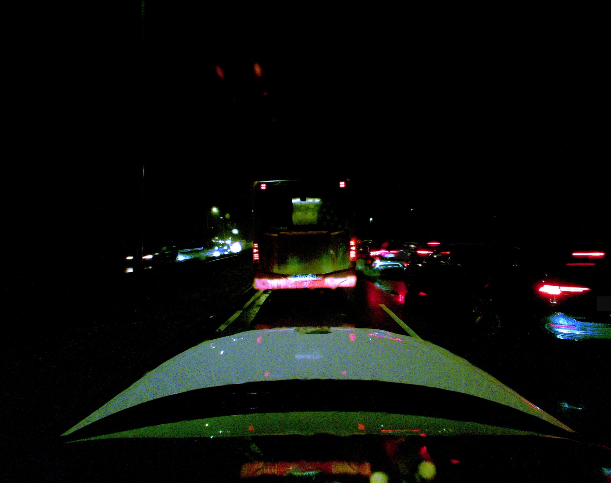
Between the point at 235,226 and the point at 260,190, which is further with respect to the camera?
the point at 235,226

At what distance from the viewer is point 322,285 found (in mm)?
5479

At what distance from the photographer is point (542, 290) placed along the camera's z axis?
9.58 feet

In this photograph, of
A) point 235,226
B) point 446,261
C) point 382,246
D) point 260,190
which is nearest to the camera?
point 446,261

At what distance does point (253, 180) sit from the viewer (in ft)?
18.2

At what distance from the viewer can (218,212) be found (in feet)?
210

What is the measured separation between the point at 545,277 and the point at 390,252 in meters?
7.18

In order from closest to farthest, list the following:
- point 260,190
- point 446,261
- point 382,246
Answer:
point 446,261 < point 260,190 < point 382,246

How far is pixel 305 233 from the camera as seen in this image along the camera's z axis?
5487mm

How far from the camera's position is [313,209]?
18.1 ft

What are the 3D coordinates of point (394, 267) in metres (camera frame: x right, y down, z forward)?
(3.74, 1.17, 10.04)

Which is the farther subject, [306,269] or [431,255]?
[431,255]

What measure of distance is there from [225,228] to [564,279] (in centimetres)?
7378

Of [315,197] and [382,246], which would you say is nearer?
[315,197]

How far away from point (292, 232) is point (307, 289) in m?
1.38

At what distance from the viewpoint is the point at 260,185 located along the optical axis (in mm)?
5507

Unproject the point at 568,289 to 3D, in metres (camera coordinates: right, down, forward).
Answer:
(3.16, 0.59, 2.80)

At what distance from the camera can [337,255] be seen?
551 centimetres

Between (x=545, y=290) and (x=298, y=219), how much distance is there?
4.32 metres

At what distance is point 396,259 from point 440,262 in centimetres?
490

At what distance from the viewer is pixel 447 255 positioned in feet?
16.3

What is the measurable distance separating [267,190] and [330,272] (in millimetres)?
2483

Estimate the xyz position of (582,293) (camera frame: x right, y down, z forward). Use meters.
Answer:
(3.36, 0.64, 2.82)
